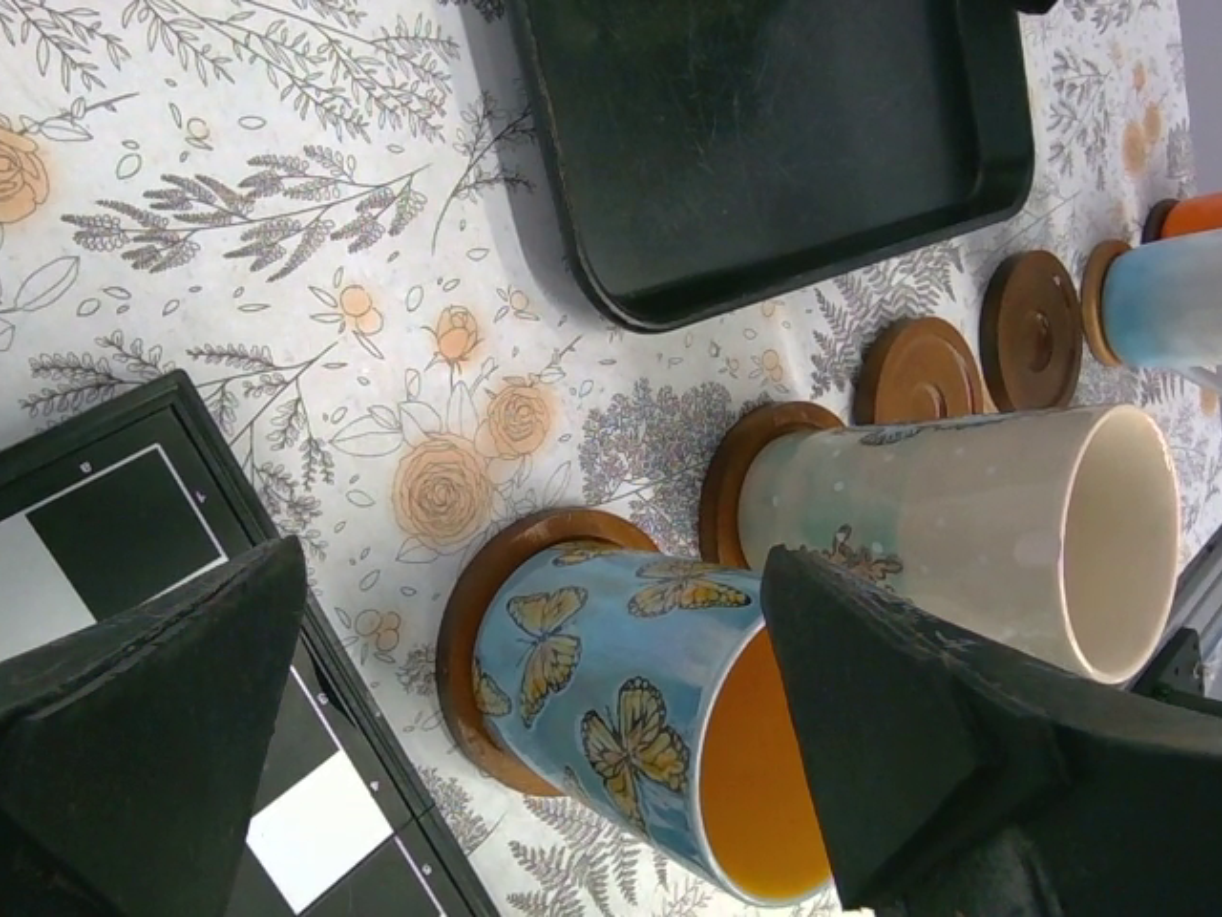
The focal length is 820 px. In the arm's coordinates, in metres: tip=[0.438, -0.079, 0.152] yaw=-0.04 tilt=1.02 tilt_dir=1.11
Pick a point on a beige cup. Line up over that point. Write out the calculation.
Beige cup: pixel (1001, 514)
Going straight down, the gripper lands at: (302, 531)
Offset right in the image ≈ 0.183 m
Offset up in the image ≈ 0.005 m
Image right, in the arm's axes = (cos(yaw), sin(yaw)) = (cos(-0.04), sin(-0.04)) = (0.999, -0.040)
Image up, in the arm's axes = (-sin(yaw), cos(yaw)) = (0.040, 0.999)
Move = offset right × image right + offset up × image up = 0.183 × (0.999, -0.040) + 0.005 × (0.040, 0.999) = (0.183, -0.002) m
New position = tip + move = (0.438, -0.079) + (0.183, -0.002) = (0.621, -0.081) m
Distance to move = √(0.183² + (-0.002)²) = 0.183 m
Lined up to begin with (within 0.02 m)? 0.183 ≥ 0.02, so no
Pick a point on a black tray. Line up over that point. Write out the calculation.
Black tray: pixel (789, 138)
Going straight down, the gripper lands at: (302, 531)
Offset right in the image ≈ 0.226 m
Offset up in the image ≈ 0.178 m
Image right, in the arm's axes = (cos(yaw), sin(yaw)) = (cos(-0.04), sin(-0.04)) = (0.999, -0.040)
Image up, in the arm's axes = (-sin(yaw), cos(yaw)) = (0.040, 0.999)
Move = offset right × image right + offset up × image up = 0.226 × (0.999, -0.040) + 0.178 × (0.040, 0.999) = (0.233, 0.169) m
New position = tip + move = (0.438, -0.079) + (0.233, 0.169) = (0.671, 0.090) m
Distance to move = √(0.233² + 0.169²) = 0.288 m
Lined up to begin with (within 0.02 m)? 0.288 ≥ 0.02, so no
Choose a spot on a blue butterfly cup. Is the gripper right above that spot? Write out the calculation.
Blue butterfly cup: pixel (631, 696)
Going straight down, the gripper lands at: (302, 531)
Offset right in the image ≈ 0.056 m
Offset up in the image ≈ -0.040 m
Image right, in the arm's axes = (cos(yaw), sin(yaw)) = (cos(-0.04), sin(-0.04)) = (0.999, -0.040)
Image up, in the arm's axes = (-sin(yaw), cos(yaw)) = (0.040, 0.999)
Move = offset right × image right + offset up × image up = 0.056 × (0.999, -0.040) + (-0.040) × (0.040, 0.999) = (0.054, -0.042) m
New position = tip + move = (0.438, -0.079) + (0.054, -0.042) = (0.492, -0.121) m
Distance to move = √(0.054² + (-0.042)²) = 0.068 m
Lined up (within 0.02 m)? 0.068 ≥ 0.02, so no
